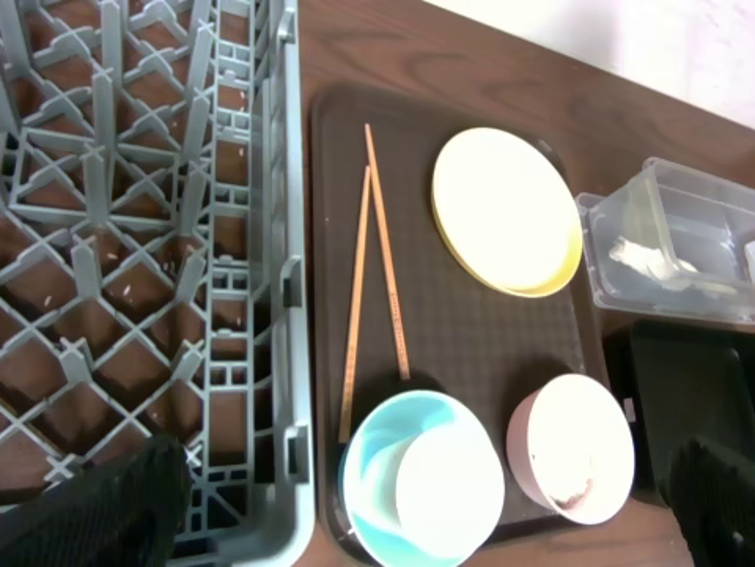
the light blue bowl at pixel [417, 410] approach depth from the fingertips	8.6 in
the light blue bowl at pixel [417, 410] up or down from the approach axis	down
